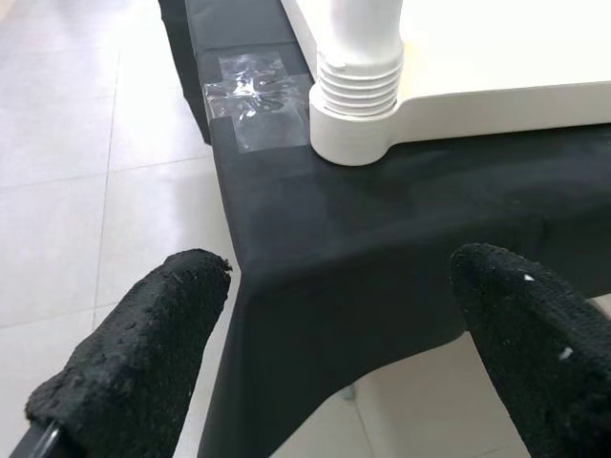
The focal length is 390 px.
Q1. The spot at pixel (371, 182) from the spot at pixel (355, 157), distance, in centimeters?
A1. 1.9 cm

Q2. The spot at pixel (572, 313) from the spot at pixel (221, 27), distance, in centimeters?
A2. 42.0 cm

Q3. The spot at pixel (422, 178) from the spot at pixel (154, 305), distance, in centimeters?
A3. 21.0 cm

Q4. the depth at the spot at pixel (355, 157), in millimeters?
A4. 246 mm

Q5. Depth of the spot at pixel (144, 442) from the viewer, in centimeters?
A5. 6.3 cm

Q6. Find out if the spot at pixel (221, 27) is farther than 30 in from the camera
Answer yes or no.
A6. no

